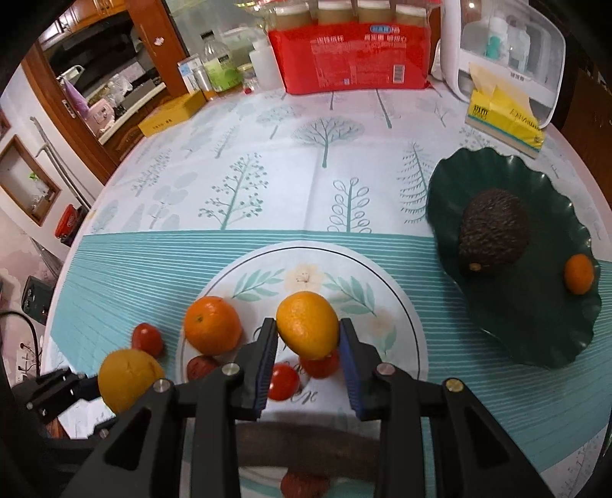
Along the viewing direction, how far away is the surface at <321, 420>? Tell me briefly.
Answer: The camera is 134 millimetres from the surface at <321, 420>.
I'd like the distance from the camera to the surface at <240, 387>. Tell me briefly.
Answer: Close to 71 millimetres.
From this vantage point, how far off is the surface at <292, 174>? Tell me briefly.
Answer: I'd say 247 millimetres.
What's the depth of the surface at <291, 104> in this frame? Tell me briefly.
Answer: Its depth is about 346 millimetres.
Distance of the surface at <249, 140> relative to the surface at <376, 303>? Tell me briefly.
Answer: Estimated: 286 millimetres.
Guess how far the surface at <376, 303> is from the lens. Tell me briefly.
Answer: Approximately 165 millimetres.
